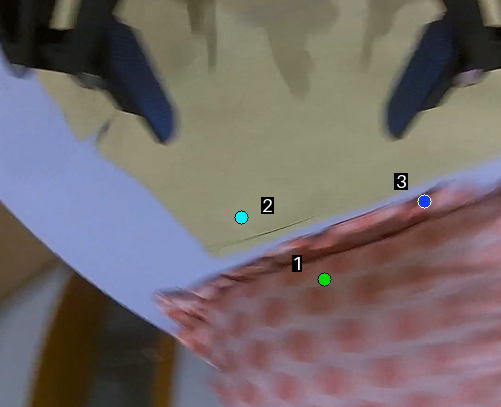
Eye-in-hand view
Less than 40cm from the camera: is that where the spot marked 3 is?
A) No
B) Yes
B)
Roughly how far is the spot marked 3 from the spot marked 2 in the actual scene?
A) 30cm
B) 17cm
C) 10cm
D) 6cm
B)
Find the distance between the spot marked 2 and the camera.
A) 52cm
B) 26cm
B)
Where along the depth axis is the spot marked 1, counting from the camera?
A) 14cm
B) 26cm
B)
